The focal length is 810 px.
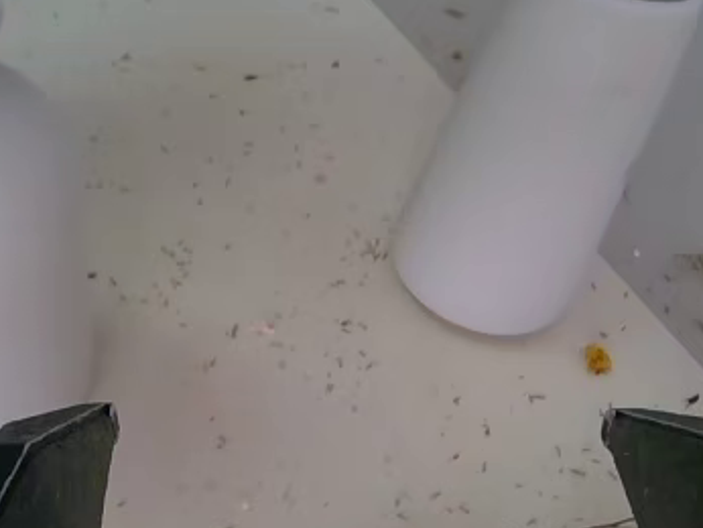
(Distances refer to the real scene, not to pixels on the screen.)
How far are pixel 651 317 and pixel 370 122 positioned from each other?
170 millimetres

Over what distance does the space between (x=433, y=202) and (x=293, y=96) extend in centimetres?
15.0

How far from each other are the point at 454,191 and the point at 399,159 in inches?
4.58

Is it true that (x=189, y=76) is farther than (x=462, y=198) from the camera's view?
Yes

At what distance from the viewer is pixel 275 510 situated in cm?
26.1

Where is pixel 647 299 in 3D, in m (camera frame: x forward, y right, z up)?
(0.383, 0.137, -0.017)

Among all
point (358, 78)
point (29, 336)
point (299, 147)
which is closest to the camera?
point (29, 336)

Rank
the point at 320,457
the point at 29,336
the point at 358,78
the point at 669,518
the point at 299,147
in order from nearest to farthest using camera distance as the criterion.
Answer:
1. the point at 669,518
2. the point at 29,336
3. the point at 320,457
4. the point at 299,147
5. the point at 358,78

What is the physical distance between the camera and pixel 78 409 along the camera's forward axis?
97mm

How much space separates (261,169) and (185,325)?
4.16 inches

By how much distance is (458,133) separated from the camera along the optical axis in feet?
0.973

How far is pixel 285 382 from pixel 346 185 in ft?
0.407

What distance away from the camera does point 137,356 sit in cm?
29.1

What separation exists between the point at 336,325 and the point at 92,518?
23.6 cm

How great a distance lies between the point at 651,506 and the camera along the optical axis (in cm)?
9.4

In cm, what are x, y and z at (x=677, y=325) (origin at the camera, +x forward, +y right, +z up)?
(37.4, 14.8, -2.9)

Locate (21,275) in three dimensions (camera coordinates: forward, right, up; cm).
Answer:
(19.6, -8.2, -0.3)

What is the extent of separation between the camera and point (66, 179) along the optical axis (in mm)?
200

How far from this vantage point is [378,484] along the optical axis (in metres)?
0.278

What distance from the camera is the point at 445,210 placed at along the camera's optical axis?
1.008 feet

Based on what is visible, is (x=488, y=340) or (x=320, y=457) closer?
(x=320, y=457)

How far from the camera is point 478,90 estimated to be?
0.928 feet

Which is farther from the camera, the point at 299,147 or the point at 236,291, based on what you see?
the point at 299,147
